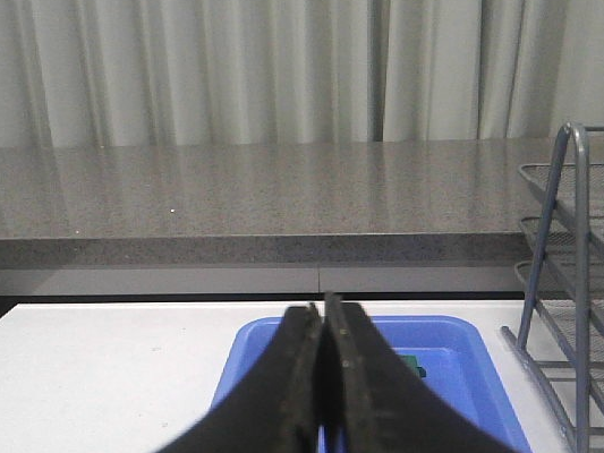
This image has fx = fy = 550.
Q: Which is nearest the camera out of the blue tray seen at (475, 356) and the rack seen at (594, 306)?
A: the rack
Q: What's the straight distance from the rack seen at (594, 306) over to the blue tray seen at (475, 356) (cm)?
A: 15.6 centimeters
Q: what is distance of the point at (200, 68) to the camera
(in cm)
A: 123.1 centimeters
